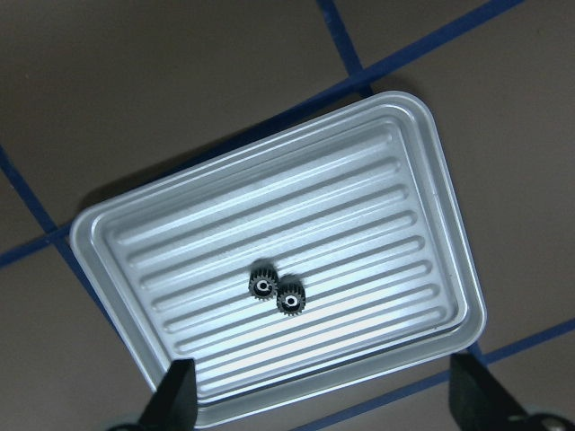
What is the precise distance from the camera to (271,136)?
27.5cm

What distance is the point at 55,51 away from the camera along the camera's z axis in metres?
0.267

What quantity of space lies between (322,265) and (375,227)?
48mm

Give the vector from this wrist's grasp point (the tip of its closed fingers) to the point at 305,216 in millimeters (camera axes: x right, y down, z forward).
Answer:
(0, -57, 135)

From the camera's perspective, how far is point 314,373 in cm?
33.7

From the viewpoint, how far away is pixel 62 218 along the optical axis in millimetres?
301

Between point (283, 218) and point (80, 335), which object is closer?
point (283, 218)

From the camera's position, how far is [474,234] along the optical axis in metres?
0.301

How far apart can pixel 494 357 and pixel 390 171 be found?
0.180 m

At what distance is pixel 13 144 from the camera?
0.937 ft

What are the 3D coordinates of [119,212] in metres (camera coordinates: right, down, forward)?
(-0.119, -0.002, 0.294)

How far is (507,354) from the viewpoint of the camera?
333mm

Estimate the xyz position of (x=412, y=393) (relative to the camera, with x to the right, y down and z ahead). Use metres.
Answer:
(0.102, 0.147, 0.345)

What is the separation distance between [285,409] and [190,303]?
0.412 feet

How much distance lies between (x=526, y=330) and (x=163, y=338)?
0.284 metres

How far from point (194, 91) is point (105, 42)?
6.3cm

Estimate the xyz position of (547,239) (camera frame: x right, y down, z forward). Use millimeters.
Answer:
(187, 17, 302)

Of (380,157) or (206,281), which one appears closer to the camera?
(380,157)

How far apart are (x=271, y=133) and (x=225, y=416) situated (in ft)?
0.761

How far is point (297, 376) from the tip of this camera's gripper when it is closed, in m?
0.192

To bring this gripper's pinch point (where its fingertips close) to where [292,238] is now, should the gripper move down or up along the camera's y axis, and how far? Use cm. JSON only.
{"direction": "up", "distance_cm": 4.1}

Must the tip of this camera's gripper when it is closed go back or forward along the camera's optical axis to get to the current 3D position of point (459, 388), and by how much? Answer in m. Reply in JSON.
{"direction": "back", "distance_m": 0.023}

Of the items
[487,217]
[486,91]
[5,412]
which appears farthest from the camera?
[5,412]

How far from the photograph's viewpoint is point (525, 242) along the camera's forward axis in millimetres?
303

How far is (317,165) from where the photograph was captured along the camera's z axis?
28.4cm

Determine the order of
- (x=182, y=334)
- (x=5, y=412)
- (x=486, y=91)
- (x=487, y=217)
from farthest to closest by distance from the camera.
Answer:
(x=5, y=412) → (x=182, y=334) → (x=487, y=217) → (x=486, y=91)

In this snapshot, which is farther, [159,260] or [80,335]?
[80,335]
